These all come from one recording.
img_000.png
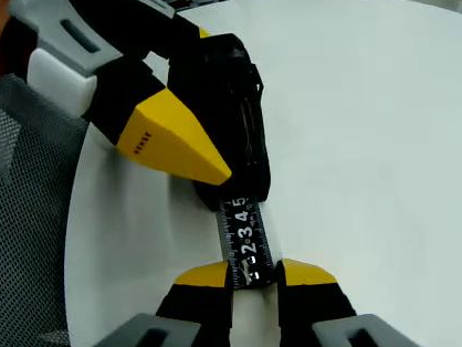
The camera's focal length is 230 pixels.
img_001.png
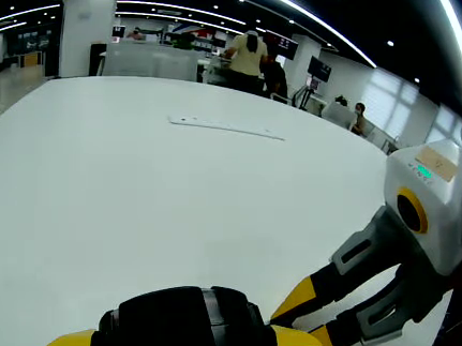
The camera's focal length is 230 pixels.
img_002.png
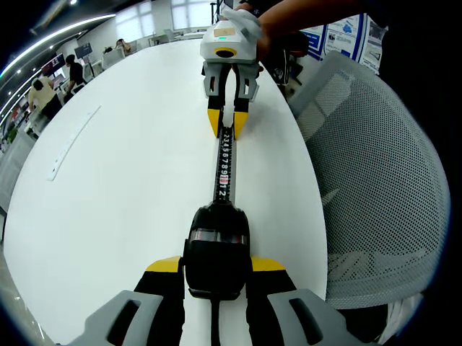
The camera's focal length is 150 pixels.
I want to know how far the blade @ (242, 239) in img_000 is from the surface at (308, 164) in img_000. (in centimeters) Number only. 7.4
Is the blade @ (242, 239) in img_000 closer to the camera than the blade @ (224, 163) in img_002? Yes
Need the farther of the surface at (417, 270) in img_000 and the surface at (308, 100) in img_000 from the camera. surface at (308, 100) in img_000
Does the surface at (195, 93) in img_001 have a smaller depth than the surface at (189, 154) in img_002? No
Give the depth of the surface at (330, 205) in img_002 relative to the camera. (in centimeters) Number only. 21.2
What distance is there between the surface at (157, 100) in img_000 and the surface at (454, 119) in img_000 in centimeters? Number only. 26.6
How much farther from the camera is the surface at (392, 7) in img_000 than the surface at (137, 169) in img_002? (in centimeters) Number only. 8.5
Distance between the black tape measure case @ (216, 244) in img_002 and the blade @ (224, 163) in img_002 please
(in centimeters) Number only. 14.4
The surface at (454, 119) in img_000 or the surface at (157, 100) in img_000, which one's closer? surface at (157, 100) in img_000
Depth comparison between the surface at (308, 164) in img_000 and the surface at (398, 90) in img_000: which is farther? surface at (398, 90) in img_000
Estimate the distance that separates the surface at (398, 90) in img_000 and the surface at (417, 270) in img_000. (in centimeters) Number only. 17.8
